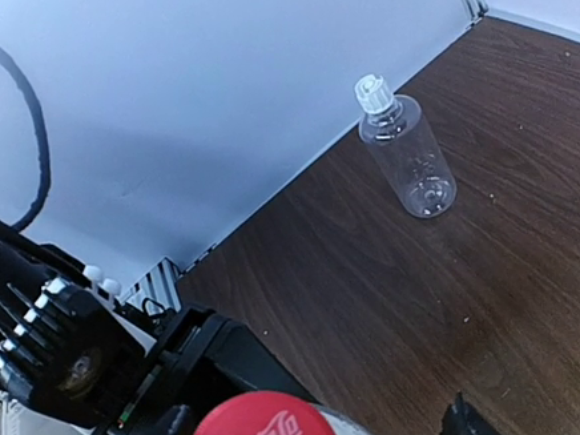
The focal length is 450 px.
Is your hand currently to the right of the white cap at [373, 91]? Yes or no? no
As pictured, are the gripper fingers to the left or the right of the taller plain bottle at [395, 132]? left
